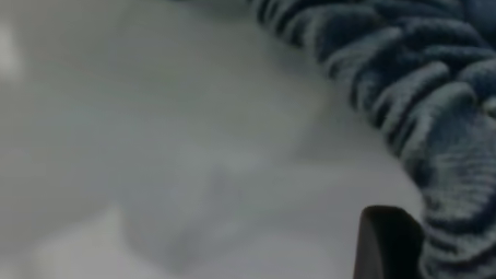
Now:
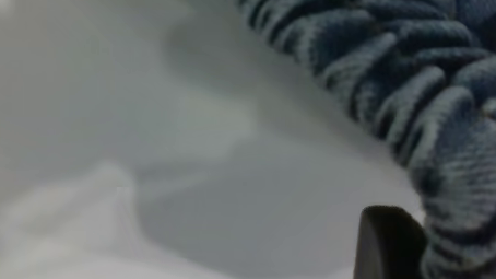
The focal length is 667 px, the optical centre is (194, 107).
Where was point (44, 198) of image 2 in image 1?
out of view
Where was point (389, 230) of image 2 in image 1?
on the gripper
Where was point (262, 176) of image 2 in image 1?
[259, 223]
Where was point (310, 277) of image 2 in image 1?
out of view
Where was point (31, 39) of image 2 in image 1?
[34, 177]
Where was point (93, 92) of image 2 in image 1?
[94, 200]
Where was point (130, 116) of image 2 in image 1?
[130, 209]
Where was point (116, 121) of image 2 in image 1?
[119, 217]
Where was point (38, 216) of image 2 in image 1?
out of view
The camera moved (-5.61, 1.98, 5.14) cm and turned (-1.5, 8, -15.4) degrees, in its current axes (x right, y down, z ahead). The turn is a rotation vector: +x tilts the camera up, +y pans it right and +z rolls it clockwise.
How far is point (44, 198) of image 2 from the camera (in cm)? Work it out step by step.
Same point in image 1: out of view, so can't triangulate
Depth by eye ≈ 23.2 cm
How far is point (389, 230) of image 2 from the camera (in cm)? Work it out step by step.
Same point in image 1: it moves with the camera, so can't triangulate
Depth by eye ≈ 11.4 cm
